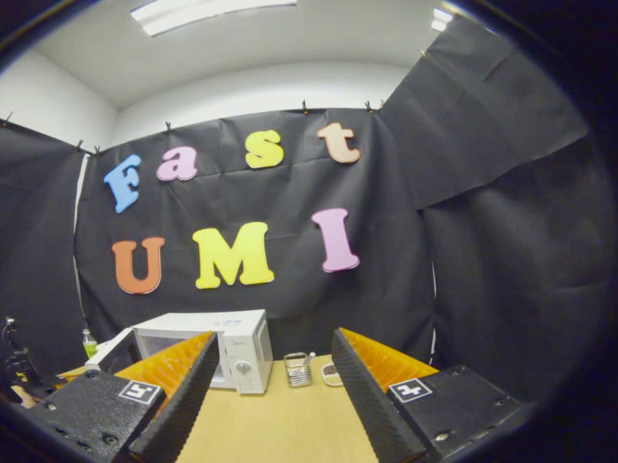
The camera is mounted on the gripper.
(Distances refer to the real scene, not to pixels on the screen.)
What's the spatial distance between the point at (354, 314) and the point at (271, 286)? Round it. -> About 39 centimeters, straight-line.
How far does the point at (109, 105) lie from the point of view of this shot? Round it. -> Looks like 140 centimeters.
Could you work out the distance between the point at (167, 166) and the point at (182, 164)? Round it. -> 8 centimeters
